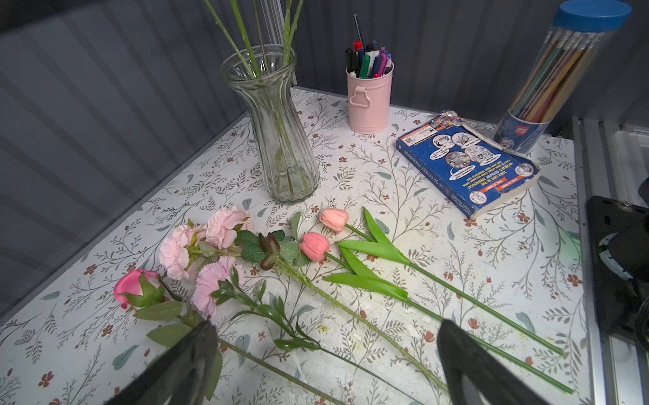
Out of the pink pen cup at 368,95 and the pencil tube at 548,77, which is closer in?
a) the pencil tube
b) the pink pen cup
a
Compute the depth difference, the spot at 379,177 minus the carnation spray at 196,245.
a) 6.2 cm
b) 14.7 cm
c) 9.5 cm
d) 22.5 cm
c
depth of the rose bud at 135,285
a) 18.4 cm
b) 31.2 cm
b
So how far is the pencil tube at 548,77 from the carnation spray at 196,245?
a) 54.9 cm
b) 38.4 cm
c) 78.4 cm
a
